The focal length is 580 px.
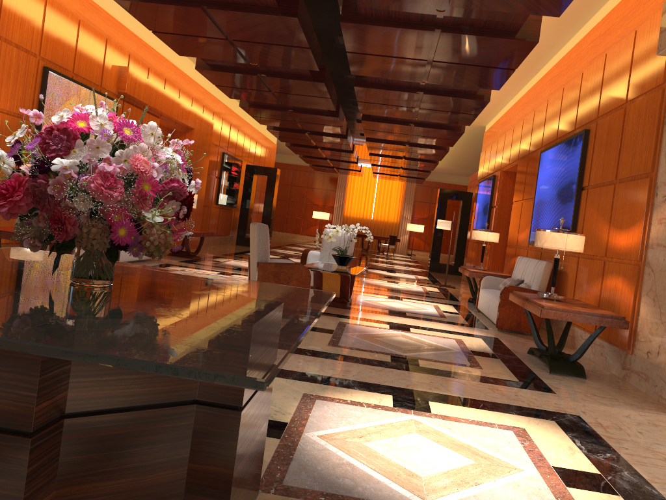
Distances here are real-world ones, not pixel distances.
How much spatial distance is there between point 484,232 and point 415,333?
3.81m

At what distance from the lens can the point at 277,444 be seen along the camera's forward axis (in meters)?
2.72

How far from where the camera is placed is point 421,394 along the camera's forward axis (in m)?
3.89

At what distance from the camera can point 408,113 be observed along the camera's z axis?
10.8m

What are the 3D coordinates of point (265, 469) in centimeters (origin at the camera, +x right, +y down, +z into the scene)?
(-29, 103, 244)

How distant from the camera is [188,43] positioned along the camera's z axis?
8022mm

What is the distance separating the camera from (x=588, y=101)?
23.3 feet

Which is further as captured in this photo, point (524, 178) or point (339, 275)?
point (524, 178)

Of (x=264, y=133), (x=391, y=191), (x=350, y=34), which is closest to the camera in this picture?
(x=350, y=34)

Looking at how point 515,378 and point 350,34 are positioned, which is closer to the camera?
point 515,378

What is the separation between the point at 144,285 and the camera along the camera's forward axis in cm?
215

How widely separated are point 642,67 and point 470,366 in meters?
3.38

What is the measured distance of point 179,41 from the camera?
798cm

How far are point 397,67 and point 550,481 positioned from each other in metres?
6.15

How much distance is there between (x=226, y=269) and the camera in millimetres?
10283

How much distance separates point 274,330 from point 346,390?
2255 mm

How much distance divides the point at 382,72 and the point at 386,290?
3880 millimetres

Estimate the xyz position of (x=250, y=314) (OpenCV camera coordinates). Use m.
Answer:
(-0.26, 0.28, 1.83)

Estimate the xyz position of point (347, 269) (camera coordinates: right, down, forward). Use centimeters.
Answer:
(19, 55, 744)

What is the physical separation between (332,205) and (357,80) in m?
19.8

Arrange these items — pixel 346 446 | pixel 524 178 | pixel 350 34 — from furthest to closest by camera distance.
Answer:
pixel 524 178
pixel 350 34
pixel 346 446

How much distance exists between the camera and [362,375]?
4167mm

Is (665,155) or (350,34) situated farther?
(350,34)
